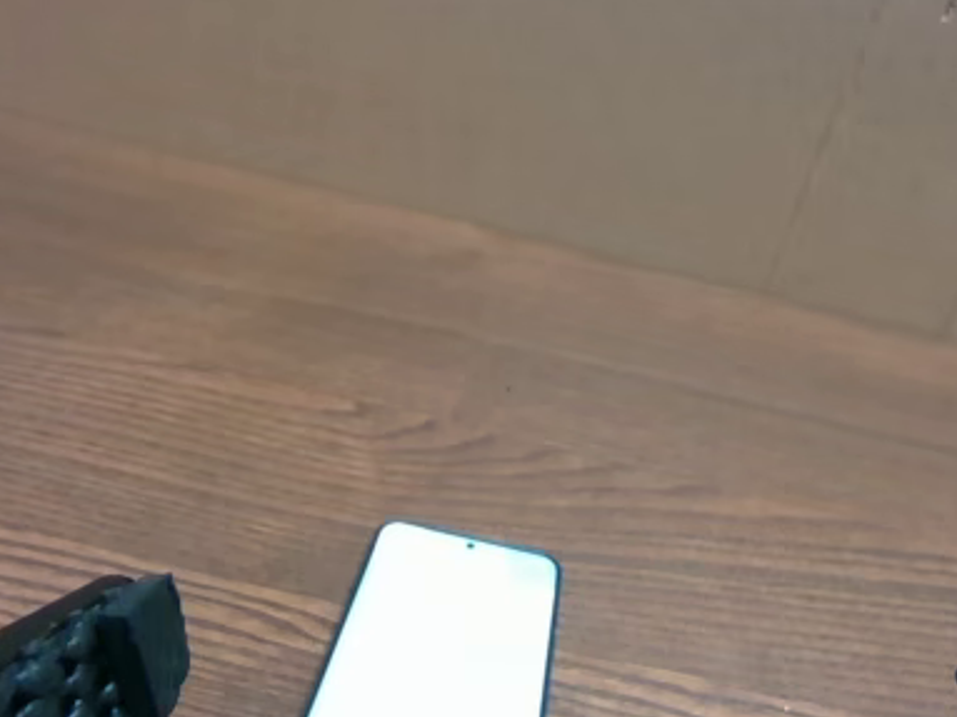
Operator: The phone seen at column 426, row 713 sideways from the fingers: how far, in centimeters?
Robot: Left: 4 cm
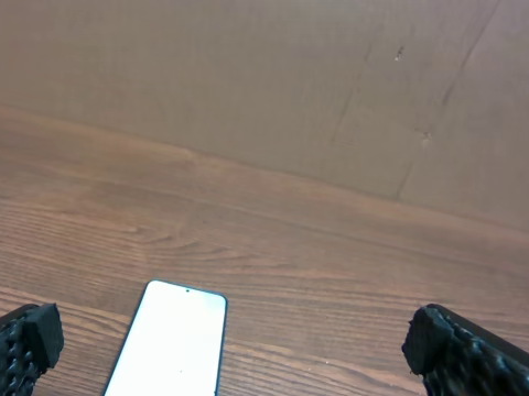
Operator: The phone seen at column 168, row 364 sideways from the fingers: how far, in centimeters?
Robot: Left: 4 cm
